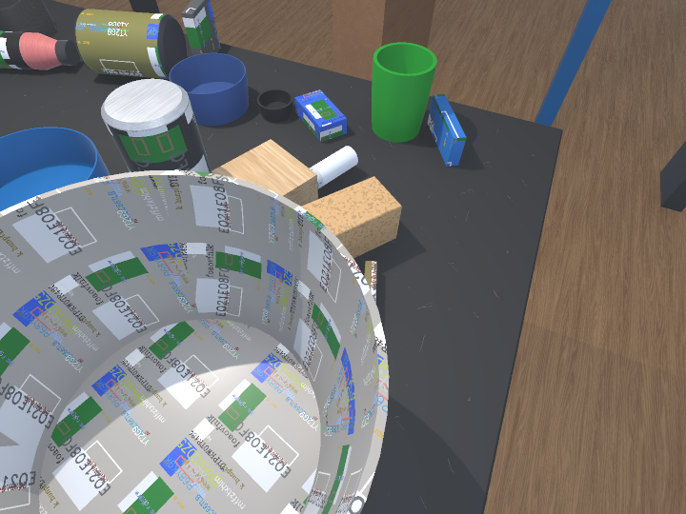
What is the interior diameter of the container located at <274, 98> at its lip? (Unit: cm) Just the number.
3.8

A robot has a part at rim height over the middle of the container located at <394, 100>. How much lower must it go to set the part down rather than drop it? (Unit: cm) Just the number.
8.1

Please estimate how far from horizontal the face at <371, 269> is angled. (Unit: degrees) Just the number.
1

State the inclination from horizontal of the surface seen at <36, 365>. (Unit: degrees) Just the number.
74

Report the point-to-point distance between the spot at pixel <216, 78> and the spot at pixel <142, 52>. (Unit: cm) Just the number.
8.7

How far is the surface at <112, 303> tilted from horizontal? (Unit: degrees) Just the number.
74

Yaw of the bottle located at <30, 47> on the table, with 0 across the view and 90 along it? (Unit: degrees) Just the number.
4

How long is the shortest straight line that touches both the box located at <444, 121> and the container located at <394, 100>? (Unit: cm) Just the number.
0.8

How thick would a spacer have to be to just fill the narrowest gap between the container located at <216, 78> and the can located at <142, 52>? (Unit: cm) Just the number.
2.3

